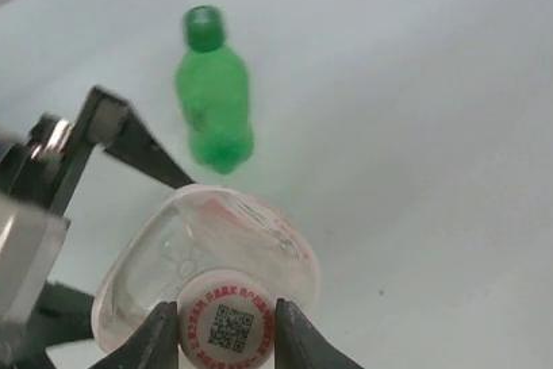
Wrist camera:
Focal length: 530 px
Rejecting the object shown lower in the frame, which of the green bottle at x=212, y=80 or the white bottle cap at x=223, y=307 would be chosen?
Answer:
the green bottle
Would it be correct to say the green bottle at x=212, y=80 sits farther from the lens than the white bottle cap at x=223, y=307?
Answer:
yes
